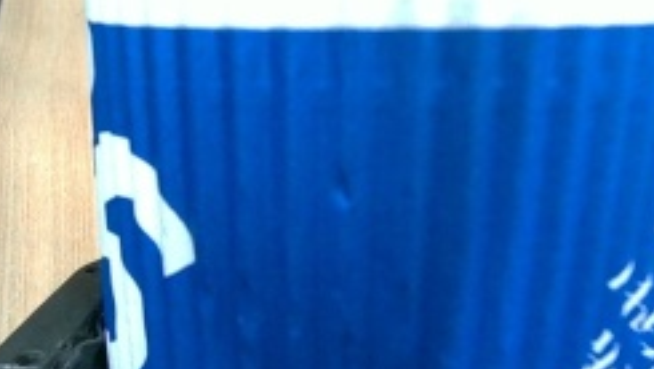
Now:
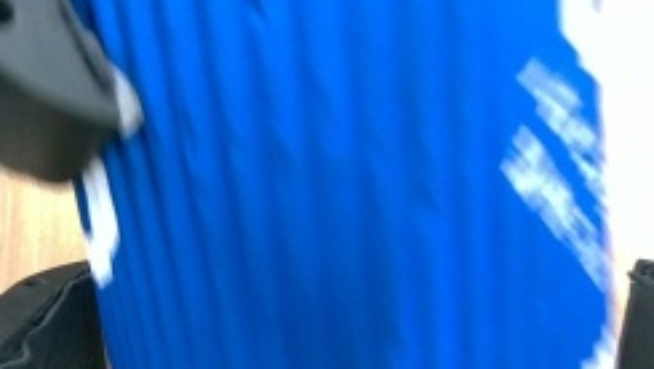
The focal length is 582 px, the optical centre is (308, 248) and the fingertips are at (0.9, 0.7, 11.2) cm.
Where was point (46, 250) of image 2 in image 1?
[22, 197]
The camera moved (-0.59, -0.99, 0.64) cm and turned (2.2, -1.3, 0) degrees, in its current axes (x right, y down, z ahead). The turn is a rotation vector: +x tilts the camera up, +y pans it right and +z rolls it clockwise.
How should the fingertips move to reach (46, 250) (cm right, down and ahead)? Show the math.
In image 1: (22, 197)
Lens distortion: small
Corrected for the turn = (22, 197) rotated by (-2.2, 1.3, 0) degrees = (39, 220)
Parallax in y = 220 - 250 = -30 px
Pixels from centre = 220 - 248 = -28 px
Depth = (focal length × move down - pixels from centre × move ahead) / parallax = (582 × (-0.99) - (-28) × 0.64) / (-30) = (-576.18 - (-17.92)) / (-30) = -558.26 / (-30) = 18.6 cm
Right of the camera = (x - centre x) × depth / focal length = (46 - 308) × 18.6 / 582 = -8.4 cm
Down from the camera = (y - centre y) × depth / focal length = (250 - 248) × 18.6 / 582 = 0.1 cm
Offset = (right, down, depth) - fingertips = (-8.4, 0.1, 18.6) - (0.9, 0.7, 11.2) = (-9.3, -0.6, 7.4) cm
Between the fingers? no
